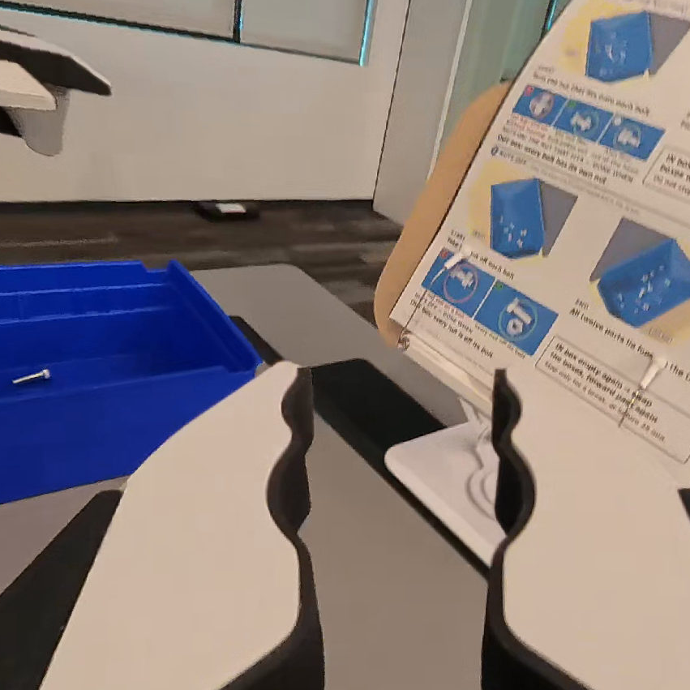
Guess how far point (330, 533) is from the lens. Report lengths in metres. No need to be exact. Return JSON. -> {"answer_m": 0.53}
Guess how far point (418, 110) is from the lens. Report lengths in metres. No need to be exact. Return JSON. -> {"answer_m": 3.60}
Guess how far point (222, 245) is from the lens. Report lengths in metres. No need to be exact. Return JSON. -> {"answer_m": 3.05}
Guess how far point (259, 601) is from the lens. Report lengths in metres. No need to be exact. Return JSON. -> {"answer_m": 0.08}
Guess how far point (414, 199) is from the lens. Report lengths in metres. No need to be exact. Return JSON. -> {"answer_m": 3.73}
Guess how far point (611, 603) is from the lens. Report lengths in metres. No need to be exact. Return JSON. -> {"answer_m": 0.07}
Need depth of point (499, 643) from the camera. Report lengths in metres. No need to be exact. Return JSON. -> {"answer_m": 0.07}
